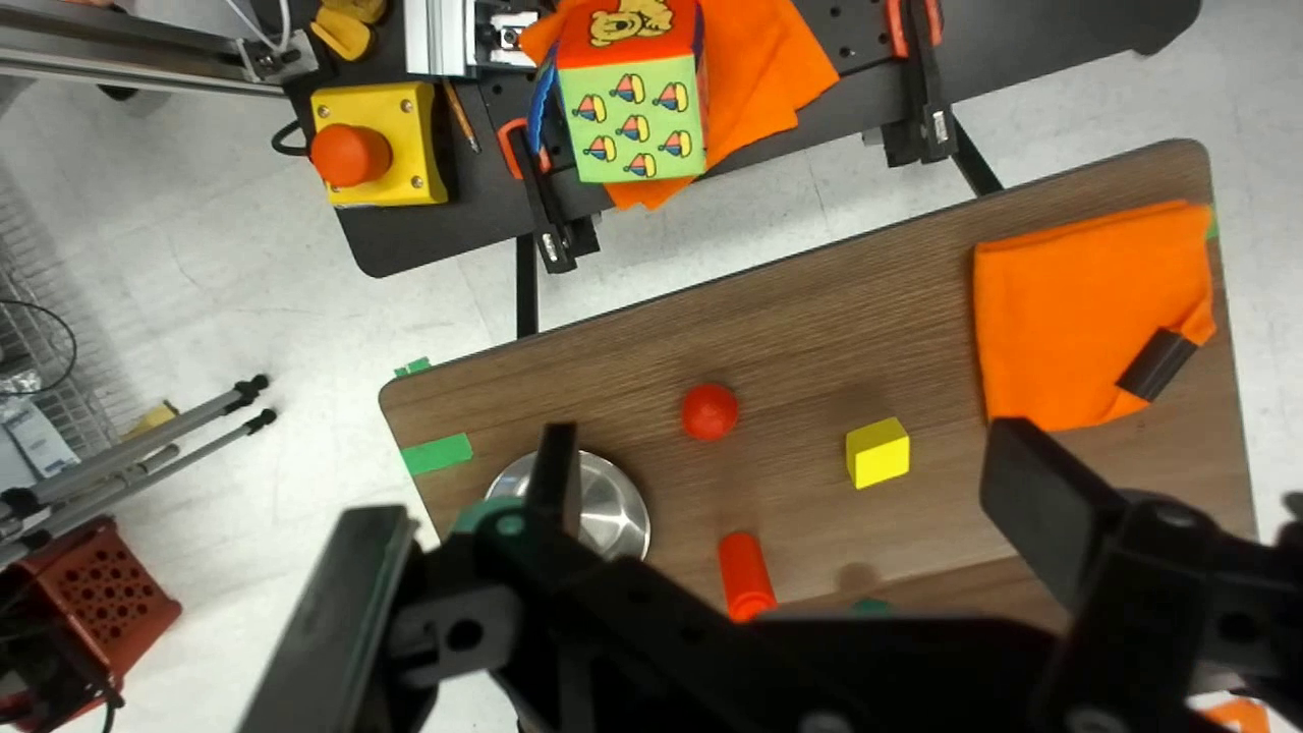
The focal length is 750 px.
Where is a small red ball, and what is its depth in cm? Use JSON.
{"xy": [707, 403], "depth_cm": 56.0}
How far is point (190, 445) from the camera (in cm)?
140.5
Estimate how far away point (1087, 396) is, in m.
0.550
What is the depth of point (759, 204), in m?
1.201
